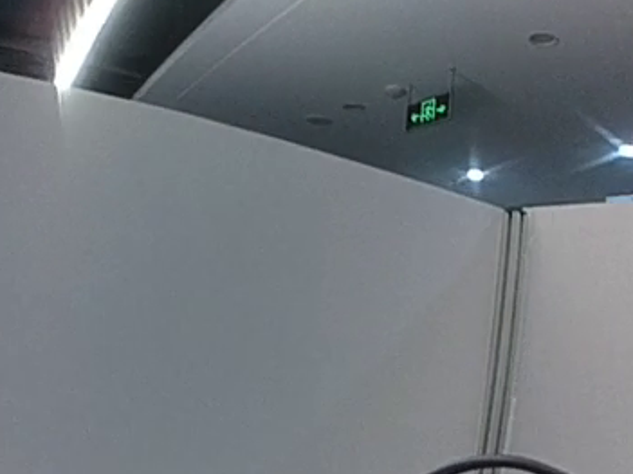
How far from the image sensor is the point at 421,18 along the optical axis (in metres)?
2.386

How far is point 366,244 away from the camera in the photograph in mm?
845

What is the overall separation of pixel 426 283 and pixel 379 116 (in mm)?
2709

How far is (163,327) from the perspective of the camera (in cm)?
68.4

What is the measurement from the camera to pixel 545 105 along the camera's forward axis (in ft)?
9.477

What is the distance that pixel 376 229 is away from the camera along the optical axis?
856mm

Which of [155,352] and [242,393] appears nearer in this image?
[155,352]

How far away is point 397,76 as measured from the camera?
9.702 feet

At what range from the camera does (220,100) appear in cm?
365.1

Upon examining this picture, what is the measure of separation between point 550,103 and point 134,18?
2.356 metres

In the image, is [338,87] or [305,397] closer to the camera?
[305,397]

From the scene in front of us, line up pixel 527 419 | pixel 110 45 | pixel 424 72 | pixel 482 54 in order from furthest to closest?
1. pixel 110 45
2. pixel 424 72
3. pixel 482 54
4. pixel 527 419

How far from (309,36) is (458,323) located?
2080 mm

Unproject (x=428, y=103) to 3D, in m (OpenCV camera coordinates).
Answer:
(0.556, -0.674, 2.983)

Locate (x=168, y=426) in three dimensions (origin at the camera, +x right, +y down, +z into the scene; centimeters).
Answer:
(-17.5, 21.9, 67.5)

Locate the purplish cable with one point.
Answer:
(538, 469)

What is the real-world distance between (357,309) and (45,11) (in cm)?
375.1

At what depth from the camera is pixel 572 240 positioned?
0.902m
